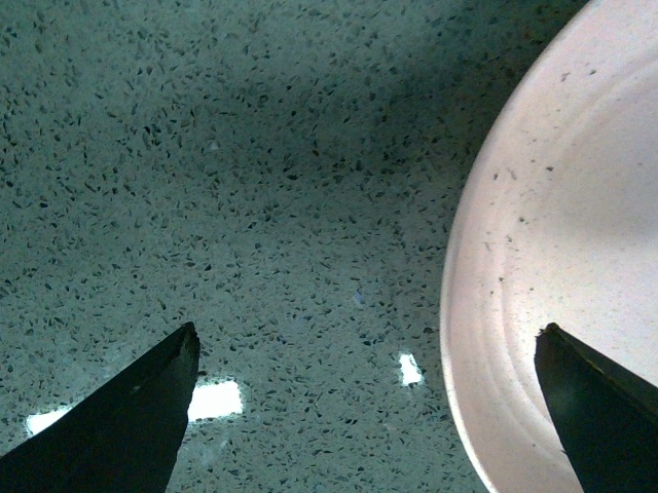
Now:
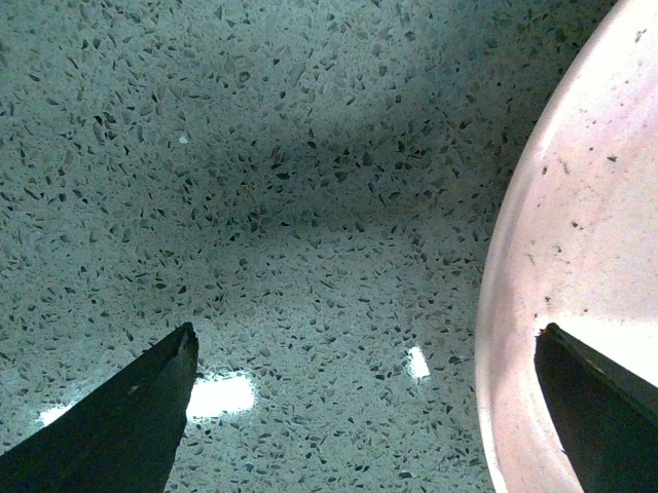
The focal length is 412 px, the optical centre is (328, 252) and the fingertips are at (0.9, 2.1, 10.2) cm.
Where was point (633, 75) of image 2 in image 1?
[563, 105]
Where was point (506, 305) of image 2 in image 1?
[467, 282]
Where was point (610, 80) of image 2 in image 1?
[545, 109]
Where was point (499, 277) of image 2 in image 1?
[460, 257]
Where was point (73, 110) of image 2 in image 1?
[127, 121]
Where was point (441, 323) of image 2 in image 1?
[417, 299]
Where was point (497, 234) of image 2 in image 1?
[457, 222]
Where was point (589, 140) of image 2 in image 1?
[531, 154]
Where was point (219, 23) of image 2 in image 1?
[246, 57]
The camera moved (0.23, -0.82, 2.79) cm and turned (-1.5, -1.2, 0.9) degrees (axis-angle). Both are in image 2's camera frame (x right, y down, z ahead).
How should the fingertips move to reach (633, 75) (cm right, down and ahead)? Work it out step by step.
In image 1: (563, 105)
Lens distortion: small
With the camera's turn undone = (563, 105) rotated by (1.5, 1.2, -0.9) degrees = (575, 87)
Disparity in x = 575 - 633 = -58 px
Pixels from centre = 575 - 328 = 247 px
Depth = (focal length * move right - pixels from centre * move ahead) / disparity = (412 * 0.23 - 247 * 2.79) / (-58) = (94.76 - 689.13) / (-58) = -594.37 / (-58) = 10.2 cm
Right of the camera: about 7.7 cm
Down from the camera: about -4.4 cm
Offset = (right, down, depth) - fingertips = (7.7, -4.4, 10.2) - (0.9, 2.1, 10.2) = (6.8, -6.5, 0.0) cm
If I closed now, would that point be between the fingertips? no
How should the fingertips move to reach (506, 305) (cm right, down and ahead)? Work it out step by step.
In image 1: (467, 282)
Lens distortion: small
With the camera's turn undone = (467, 282) rotated by (1.5, 1.2, -0.9) degrees = (477, 269)
Disparity in y = 269 - 305 = -36 px
Pixels from centre = 269 - 252 = 17 px
Depth = (focal length * move down - pixels from centre * move ahead) / disparity = (412 * (-0.82) - 17 * 2.79) / (-36) = (-337.84 - 47.43) / (-36) = -385.27 / (-36) = 10.7 cm
Right of the camera = (x - centre x) * depth / focal length = (506 - 328) * 10.7 / 412 = 4.6 cm
Down from the camera = (y - centre y) * depth / focal length = (305 - 252) * 10.7 / 412 = 1.4 cm
Offset = (right, down, depth) - fingertips = (4.6, 1.4, 10.7) - (0.9, 2.1, 10.2) = (3.7, -0.7, 0.5) cm
If I closed now, would that point be between the fingertips? maybe
